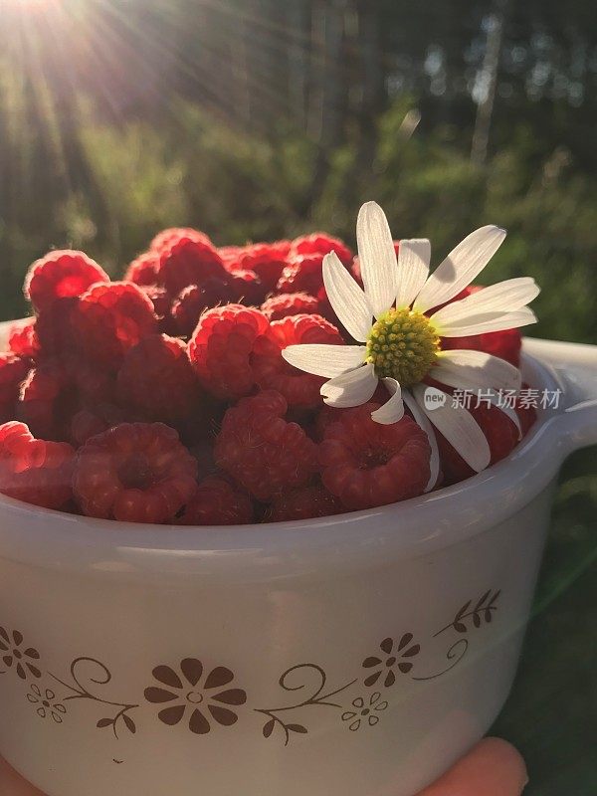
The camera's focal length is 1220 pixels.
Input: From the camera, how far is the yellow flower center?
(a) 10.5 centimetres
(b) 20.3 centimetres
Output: b
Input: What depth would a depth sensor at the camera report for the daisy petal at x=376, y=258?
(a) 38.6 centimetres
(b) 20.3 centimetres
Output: b
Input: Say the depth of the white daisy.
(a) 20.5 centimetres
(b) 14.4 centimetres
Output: a
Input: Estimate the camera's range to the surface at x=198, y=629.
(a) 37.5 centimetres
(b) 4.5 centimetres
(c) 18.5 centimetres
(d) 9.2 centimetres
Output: c
